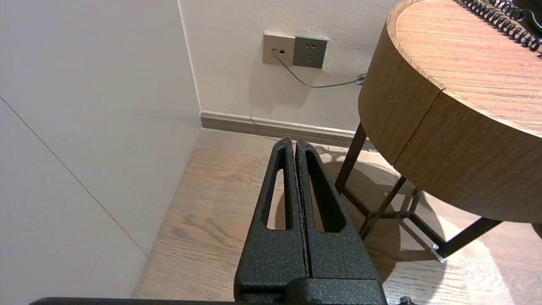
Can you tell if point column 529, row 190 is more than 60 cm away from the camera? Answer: no
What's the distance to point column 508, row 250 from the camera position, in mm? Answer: 770 mm
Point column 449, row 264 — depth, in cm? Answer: 74.2 cm
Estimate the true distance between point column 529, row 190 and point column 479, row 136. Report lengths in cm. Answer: 10.3 cm
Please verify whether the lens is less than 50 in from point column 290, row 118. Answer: yes
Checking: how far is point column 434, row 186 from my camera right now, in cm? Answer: 39.8 cm
